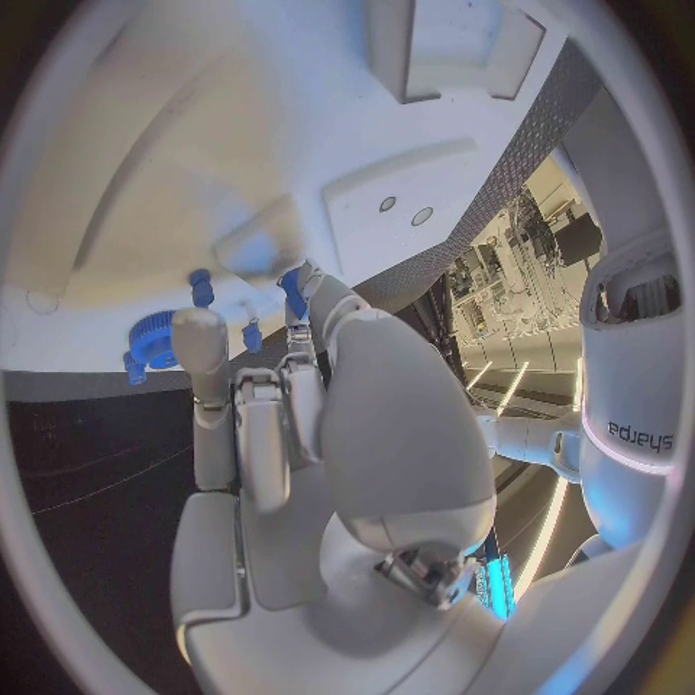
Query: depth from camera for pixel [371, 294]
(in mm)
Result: 336 mm.
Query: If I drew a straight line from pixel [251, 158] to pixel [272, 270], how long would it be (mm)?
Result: 71 mm.
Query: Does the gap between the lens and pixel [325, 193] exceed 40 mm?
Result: Yes.
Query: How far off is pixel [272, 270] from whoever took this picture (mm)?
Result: 129 mm.
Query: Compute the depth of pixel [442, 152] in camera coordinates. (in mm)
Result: 90 mm.
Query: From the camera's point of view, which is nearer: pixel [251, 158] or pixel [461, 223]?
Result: Pixel [251, 158].
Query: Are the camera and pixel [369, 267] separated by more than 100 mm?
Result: Yes.
